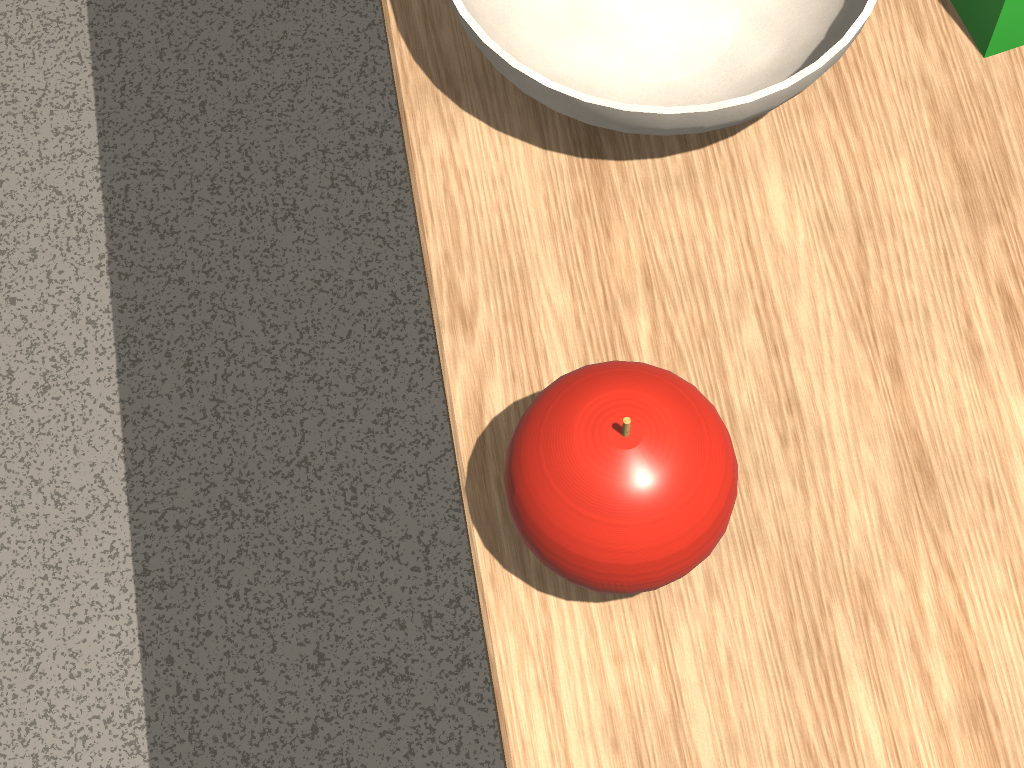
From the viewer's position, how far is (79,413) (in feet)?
5.65

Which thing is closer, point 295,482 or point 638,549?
point 638,549

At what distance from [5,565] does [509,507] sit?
111.2 centimetres

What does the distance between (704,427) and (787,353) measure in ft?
0.31

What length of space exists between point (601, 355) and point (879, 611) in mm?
138

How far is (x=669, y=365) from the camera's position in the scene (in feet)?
2.33

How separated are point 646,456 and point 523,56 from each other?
0.21 metres

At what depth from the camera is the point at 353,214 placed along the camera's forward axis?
5.935ft

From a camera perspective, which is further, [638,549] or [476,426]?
[476,426]

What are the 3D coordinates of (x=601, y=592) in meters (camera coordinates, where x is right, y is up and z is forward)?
(0.030, -0.070, 0.647)

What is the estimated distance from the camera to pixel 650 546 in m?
0.62

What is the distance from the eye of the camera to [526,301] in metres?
0.72

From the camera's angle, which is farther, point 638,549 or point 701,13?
point 701,13

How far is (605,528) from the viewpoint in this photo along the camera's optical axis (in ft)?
2.02

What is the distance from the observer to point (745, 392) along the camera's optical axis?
70.6 centimetres

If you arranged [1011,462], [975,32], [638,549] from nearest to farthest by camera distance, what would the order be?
1. [638,549]
2. [1011,462]
3. [975,32]

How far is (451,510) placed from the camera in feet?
5.51

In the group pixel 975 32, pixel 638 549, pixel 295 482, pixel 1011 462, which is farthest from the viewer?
pixel 295 482

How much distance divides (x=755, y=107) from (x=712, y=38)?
83mm

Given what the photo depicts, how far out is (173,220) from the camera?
180.7 cm

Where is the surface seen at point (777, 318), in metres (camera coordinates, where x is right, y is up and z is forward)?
(0.100, 0.025, 0.719)

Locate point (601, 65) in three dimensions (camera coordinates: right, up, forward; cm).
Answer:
(3.6, 12.7, 76.4)

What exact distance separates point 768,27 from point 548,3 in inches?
3.50
